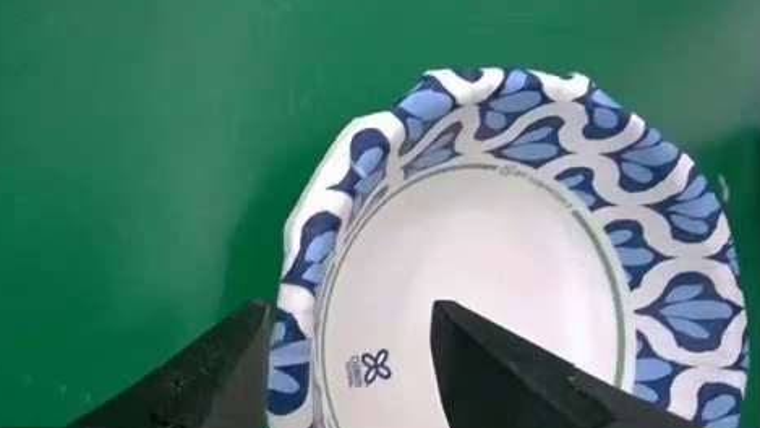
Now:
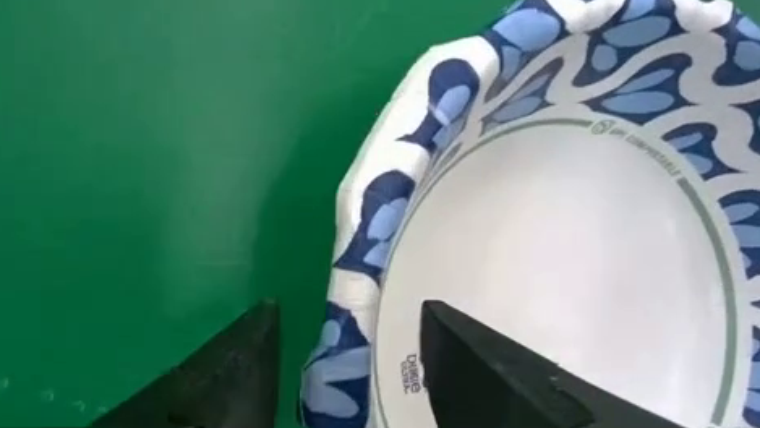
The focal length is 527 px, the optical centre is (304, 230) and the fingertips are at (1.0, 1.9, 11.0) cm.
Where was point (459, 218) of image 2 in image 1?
[393, 242]
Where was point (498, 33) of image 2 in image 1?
[402, 108]
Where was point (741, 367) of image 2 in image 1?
[629, 363]
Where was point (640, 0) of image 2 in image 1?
[514, 80]
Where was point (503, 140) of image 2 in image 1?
[425, 181]
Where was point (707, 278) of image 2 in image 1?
[598, 290]
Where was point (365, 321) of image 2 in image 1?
[304, 322]
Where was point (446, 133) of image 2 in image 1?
[366, 182]
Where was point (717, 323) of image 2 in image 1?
[608, 328]
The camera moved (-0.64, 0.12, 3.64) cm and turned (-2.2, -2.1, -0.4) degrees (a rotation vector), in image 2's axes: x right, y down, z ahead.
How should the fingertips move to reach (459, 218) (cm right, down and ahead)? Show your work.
Match in image 1: (393, 242)
Lens distortion: small
Without the rotation = (393, 242) rotated by (2.2, 2.1, 0.4) degrees = (413, 222)
Shift in x = 413 - 459 = -46 px
Pixels from centre = 413 - 304 = 109 px
Depth = (focal length * move right - pixels from centre * move ahead) / shift = (527 * (-0.64) - 109 * 3.64) / (-46) = (-337.28 - 396.76) / (-46) = -734.04 / (-46) = 16.0 cm
Right of the camera = (x - centre x) * depth / focal length = (459 - 304) * 16.0 / 527 = 4.7 cm
Down from the camera = (y - centre y) * depth / focal length = (218 - 230) * 16.0 / 527 = -0.4 cm
Offset = (right, down, depth) - fingertips = (4.7, -0.4, 16.0) - (1.0, 1.9, 11.0) = (3.7, -2.3, 5.0) cm
If I closed now, would that point be between the fingertips? no
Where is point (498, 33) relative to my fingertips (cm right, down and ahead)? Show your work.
Match in image 1: (402, 108)
Lens distortion: small
Without the rotation = (402, 108) rotated by (2.2, 2.1, 0.4) degrees = (424, 86)
Shift in x = 424 - 498 = -74 px
Pixels from centre = 424 - 304 = 120 px
Depth = (focal length * move right - pixels from centre * move ahead) / shift = (527 * (-0.64) - 120 * 3.64) / (-74) = (-337.28 - 436.8) / (-74) = -774.08 / (-74) = 10.5 cm
Right of the camera = (x - centre x) * depth / focal length = (498 - 304) * 10.5 / 527 = 3.9 cm
Down from the camera = (y - centre y) * depth / focal length = (33 - 230) * 10.5 / 527 = -3.9 cm
Offset = (right, down, depth) - fingertips = (3.9, -3.9, 10.5) - (1.0, 1.9, 11.0) = (2.9, -5.8, -0.5) cm
If I closed now, would that point be between the fingertips? no
